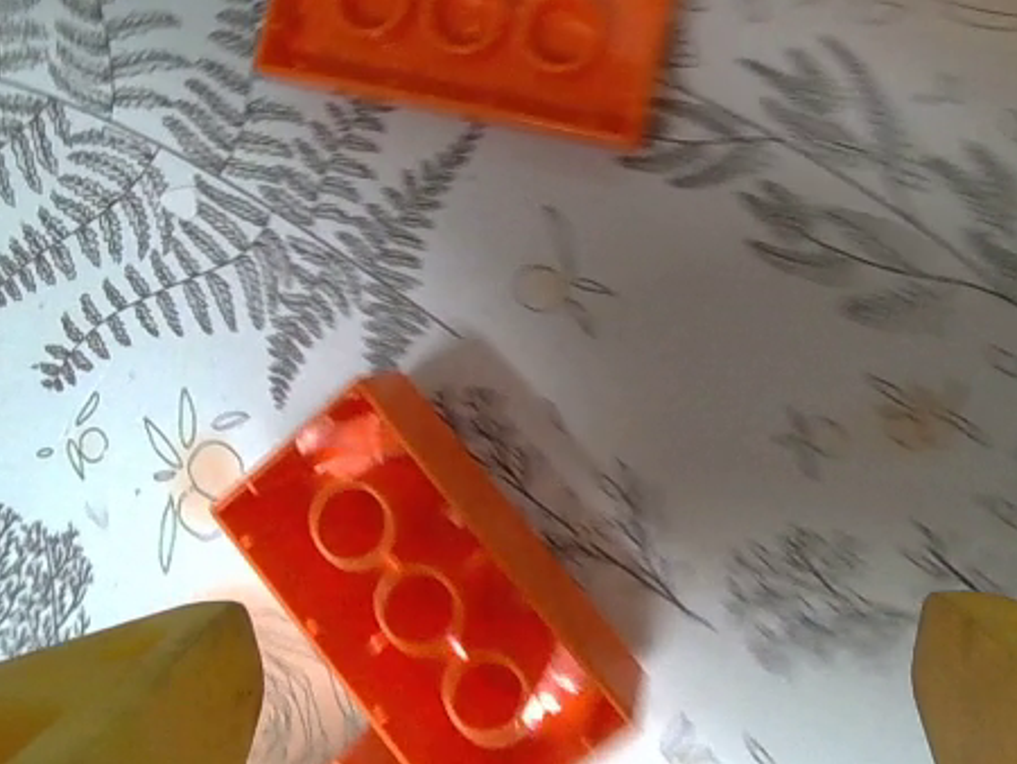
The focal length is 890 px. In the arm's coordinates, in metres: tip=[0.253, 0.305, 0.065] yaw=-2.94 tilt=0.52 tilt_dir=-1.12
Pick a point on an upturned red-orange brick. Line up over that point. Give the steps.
Upturned red-orange brick: at (430, 609)
Going straight down, the gripper lands at: (629, 538)
Error right in the picture ≈ -0.028 m
Error up in the picture ≈ -0.007 m
Picture right, in the arm's axes = (cos(yaw), sin(yaw)) = (cos(-2.94), sin(-2.94)) = (-0.980, -0.200)
Picture up, in the arm's axes = (-sin(yaw), cos(yaw)) = (0.200, -0.980)
Move = error right × picture right + error up × picture up = -0.028 × (-0.980, -0.200) + (-0.007) × (0.200, -0.980) = (0.026, 0.012) m
Goal = tip + move = (0.253, 0.305) + (0.026, 0.012) = (0.279, 0.317) m
Length of the move = √(0.026² + 0.012²) = 0.029 m
Lined up before moving (within 0.02 m)? 0.029 ≥ 0.02, so no
